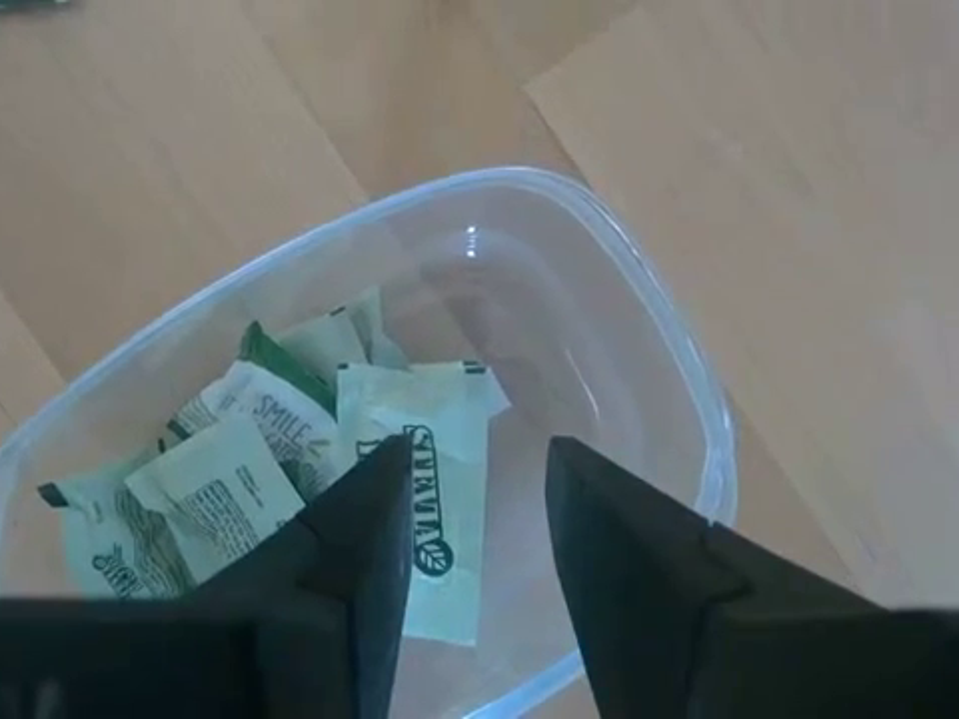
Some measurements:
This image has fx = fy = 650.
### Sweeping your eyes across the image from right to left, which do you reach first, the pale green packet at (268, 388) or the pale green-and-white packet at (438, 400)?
The pale green-and-white packet.

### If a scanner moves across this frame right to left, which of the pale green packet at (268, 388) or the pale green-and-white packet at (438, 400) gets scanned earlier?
The pale green-and-white packet.

